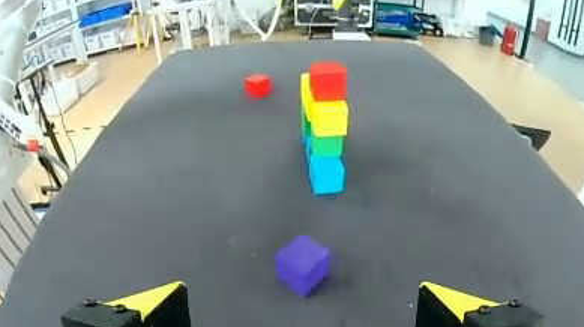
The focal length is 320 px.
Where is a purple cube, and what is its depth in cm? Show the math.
Position in the image: (302, 263)
Edge pixels: (284, 283), (320, 244)
Apparent size = √((320 - 284)² + (283 - 244)²) = 53 px
Actual size ≈ 4.1 cm
Depth = focal length × actual size / apparent size = 320 × 4.1 / 53 = 24.8 cm
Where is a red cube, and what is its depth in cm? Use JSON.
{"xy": [326, 75], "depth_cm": 28.1}
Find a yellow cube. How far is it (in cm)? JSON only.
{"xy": [329, 116], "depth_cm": 29.0}
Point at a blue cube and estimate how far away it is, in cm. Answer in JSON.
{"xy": [326, 171], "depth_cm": 31.5}
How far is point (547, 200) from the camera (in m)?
0.316
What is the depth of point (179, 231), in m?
0.282
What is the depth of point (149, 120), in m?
0.455
